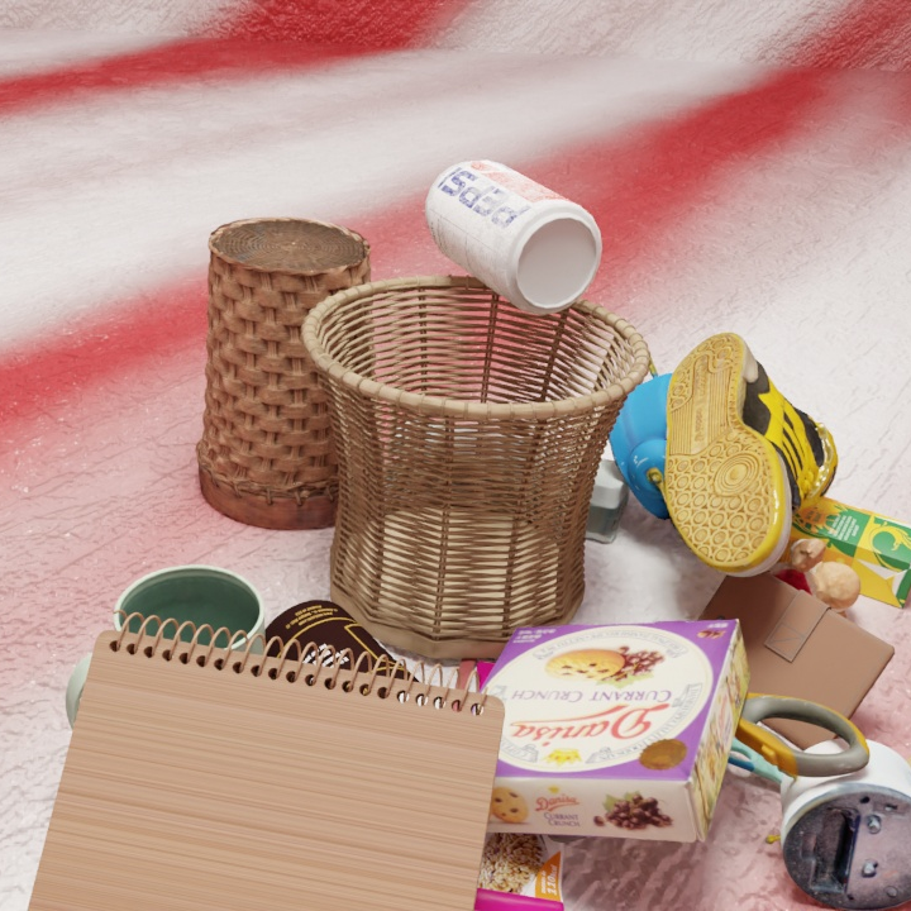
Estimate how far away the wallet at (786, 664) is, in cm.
76.2
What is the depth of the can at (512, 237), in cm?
81.6
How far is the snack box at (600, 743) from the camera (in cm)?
65.0
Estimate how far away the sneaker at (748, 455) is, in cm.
83.5
